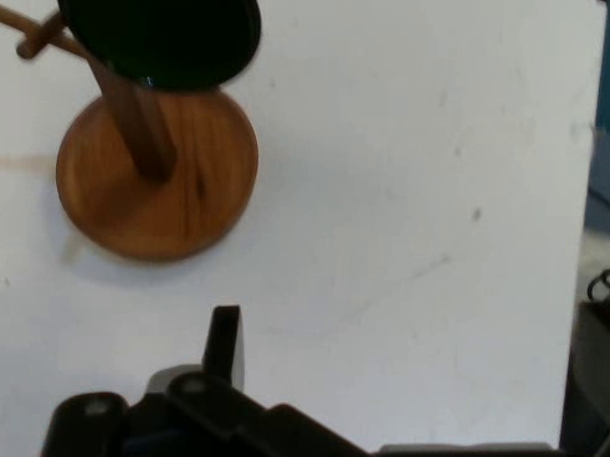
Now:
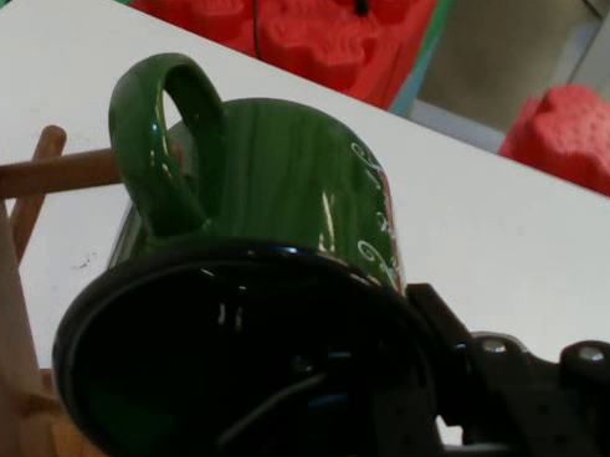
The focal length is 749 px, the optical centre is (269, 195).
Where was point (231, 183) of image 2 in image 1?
out of view
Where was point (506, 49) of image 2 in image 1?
out of view
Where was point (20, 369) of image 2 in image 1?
hidden
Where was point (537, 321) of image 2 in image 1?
out of view
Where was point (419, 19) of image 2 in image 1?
out of view
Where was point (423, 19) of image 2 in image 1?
out of view
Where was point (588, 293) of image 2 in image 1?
out of view
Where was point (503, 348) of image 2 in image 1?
on the gripper
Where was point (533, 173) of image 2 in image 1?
out of view
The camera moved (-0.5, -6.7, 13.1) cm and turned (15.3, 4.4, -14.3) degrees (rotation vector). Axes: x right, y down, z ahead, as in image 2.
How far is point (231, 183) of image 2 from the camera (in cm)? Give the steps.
Same point in image 1: out of view, so can't triangulate
Estimated depth ≈ 15.7 cm
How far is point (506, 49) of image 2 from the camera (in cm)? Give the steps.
Same point in image 1: out of view, so can't triangulate
Estimated depth ≈ 180.1 cm
